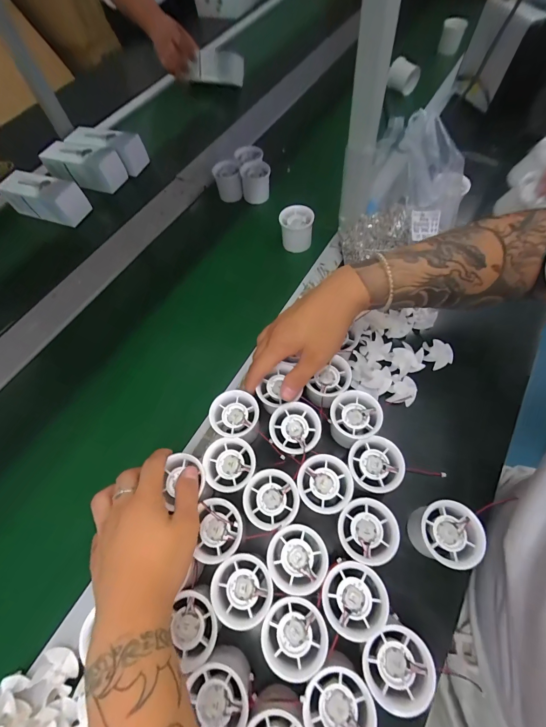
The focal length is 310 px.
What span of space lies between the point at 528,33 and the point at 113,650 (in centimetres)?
101.0

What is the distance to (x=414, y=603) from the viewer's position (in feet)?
1.075

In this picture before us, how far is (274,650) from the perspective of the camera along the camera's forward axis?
0.276 metres

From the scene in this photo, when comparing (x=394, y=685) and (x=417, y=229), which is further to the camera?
(x=417, y=229)

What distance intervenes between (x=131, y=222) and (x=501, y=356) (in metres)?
0.692

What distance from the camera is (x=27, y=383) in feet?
2.102

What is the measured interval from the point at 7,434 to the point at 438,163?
85.3cm

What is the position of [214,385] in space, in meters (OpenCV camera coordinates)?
(-0.137, 0.051, 0.729)

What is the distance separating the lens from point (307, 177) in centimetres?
48.7

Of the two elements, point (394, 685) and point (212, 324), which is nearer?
point (394, 685)

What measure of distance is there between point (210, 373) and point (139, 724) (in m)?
0.574

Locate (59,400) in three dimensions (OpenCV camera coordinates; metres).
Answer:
(-0.454, 0.078, 0.669)

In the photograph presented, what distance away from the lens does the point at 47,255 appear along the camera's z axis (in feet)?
3.141

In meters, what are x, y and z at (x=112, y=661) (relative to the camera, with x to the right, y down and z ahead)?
(-0.109, 0.202, 0.213)

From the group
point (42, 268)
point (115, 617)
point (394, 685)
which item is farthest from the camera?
point (42, 268)

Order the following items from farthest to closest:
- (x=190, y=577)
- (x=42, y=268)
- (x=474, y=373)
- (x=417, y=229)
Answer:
(x=42, y=268), (x=474, y=373), (x=417, y=229), (x=190, y=577)

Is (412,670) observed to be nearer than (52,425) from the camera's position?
Yes

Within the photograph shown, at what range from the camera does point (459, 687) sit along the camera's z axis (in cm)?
34.9

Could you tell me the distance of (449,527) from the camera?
30.9 centimetres

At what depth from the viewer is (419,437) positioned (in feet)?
1.873

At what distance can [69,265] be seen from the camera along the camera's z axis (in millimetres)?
990

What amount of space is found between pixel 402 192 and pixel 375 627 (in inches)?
22.74

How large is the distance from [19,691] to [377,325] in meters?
0.549
